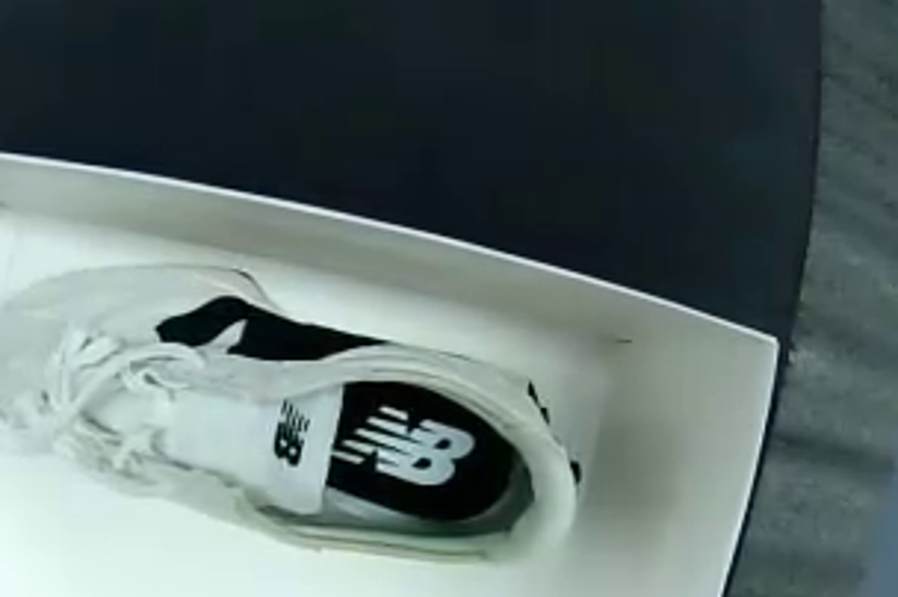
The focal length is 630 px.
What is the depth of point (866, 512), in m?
0.36
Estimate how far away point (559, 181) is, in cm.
32.1
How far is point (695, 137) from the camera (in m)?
0.33
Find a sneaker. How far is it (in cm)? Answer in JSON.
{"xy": [308, 432], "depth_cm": 22.4}
